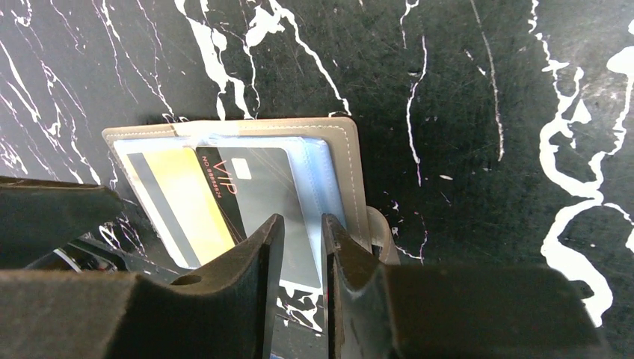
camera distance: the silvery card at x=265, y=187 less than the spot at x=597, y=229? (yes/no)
no
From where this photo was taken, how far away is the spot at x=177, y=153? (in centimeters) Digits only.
17.0
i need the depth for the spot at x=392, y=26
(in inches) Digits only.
4.0
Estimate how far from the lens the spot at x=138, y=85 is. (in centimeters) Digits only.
17.5
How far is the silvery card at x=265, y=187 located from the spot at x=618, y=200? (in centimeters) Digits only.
13.1
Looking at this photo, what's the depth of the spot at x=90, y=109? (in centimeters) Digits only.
21.1
